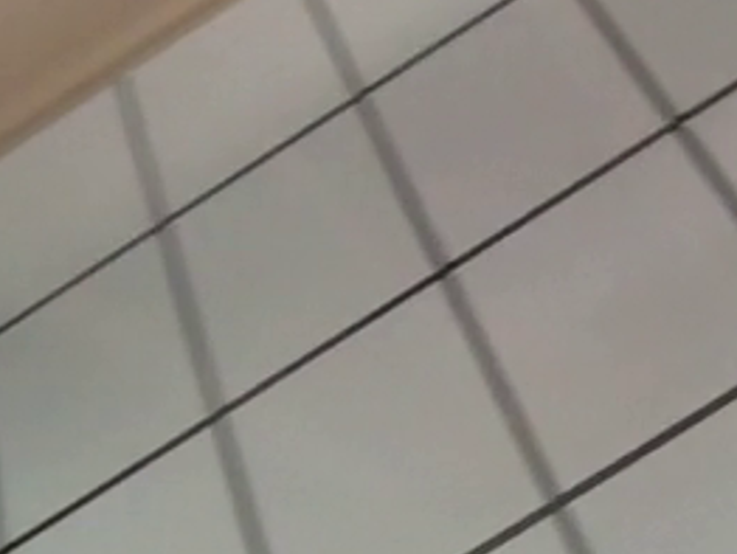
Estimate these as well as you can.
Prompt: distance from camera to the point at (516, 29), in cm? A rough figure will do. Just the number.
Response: 44

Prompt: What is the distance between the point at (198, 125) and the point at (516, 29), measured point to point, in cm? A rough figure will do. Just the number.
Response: 15

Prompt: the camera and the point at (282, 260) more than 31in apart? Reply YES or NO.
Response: NO.

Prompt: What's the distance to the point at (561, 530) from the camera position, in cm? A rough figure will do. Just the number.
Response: 34

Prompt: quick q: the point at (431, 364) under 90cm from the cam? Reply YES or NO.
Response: YES.

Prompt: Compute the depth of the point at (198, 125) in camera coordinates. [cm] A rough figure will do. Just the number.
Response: 51

